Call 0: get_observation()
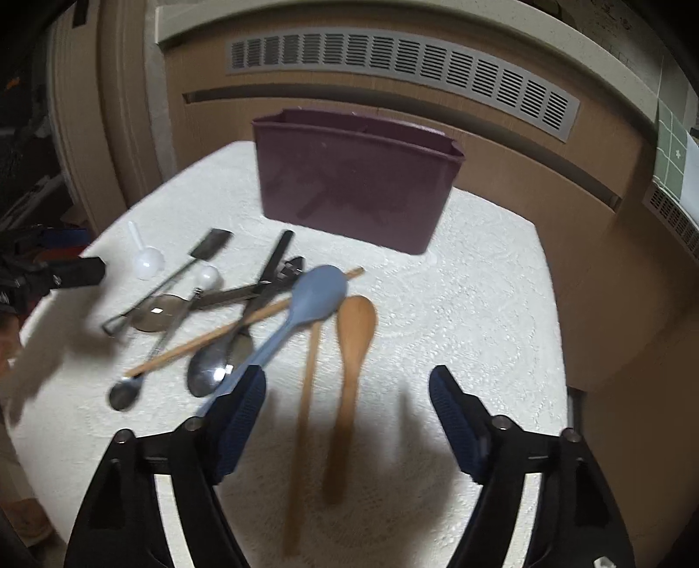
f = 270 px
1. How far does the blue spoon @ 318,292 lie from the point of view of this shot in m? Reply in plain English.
The blue spoon @ 318,292 appears at a camera distance of 0.185 meters.
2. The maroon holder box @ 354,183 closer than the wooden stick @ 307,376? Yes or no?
no
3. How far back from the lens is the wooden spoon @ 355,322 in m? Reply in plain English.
From where the picture was taken, the wooden spoon @ 355,322 is about 0.188 meters away.
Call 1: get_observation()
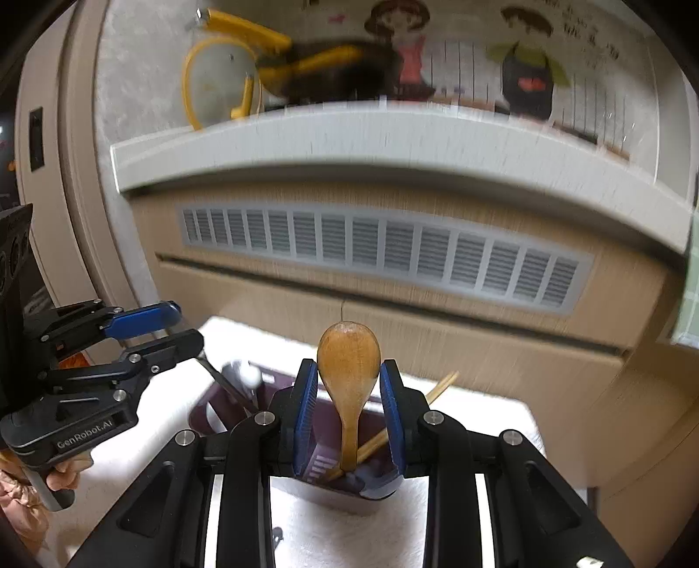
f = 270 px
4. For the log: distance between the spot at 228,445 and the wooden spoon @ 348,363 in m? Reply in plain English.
In the real scene, the spot at 228,445 and the wooden spoon @ 348,363 are separated by 0.070 meters, point to point.
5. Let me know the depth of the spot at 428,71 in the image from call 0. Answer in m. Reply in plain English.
The estimated depth of the spot at 428,71 in the image from call 0 from the camera is 0.265 meters.
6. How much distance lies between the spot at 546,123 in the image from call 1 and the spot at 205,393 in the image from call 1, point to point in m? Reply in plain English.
The estimated distance from the spot at 205,393 in the image from call 1 to the spot at 546,123 in the image from call 1 is 0.949 meters.
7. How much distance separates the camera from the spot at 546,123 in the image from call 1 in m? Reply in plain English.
The spot at 546,123 in the image from call 1 lies at roughly 0.485 meters from the camera.
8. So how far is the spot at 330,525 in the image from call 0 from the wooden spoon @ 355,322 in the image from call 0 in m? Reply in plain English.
Measured in 3D, the distance from the spot at 330,525 in the image from call 0 to the wooden spoon @ 355,322 in the image from call 0 is 0.135 meters.
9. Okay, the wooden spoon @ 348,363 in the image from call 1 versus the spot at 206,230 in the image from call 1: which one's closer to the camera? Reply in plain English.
Of the wooden spoon @ 348,363 in the image from call 1 and the spot at 206,230 in the image from call 1, the lower depth value goes to the wooden spoon @ 348,363 in the image from call 1.
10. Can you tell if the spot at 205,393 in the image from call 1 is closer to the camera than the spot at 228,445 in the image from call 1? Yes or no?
no
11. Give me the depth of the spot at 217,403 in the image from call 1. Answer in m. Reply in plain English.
The range from the camera to the spot at 217,403 in the image from call 1 is 0.229 meters.
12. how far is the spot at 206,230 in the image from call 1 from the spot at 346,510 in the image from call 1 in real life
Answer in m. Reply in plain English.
The real-world distance between the spot at 346,510 in the image from call 1 and the spot at 206,230 in the image from call 1 is approximately 0.426 meters.
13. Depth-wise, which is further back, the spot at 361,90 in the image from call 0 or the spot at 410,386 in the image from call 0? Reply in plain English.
Of the spot at 361,90 in the image from call 0 and the spot at 410,386 in the image from call 0, the more remote from the camera is the spot at 361,90 in the image from call 0.
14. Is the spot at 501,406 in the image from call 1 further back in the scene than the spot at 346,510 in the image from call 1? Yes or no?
yes
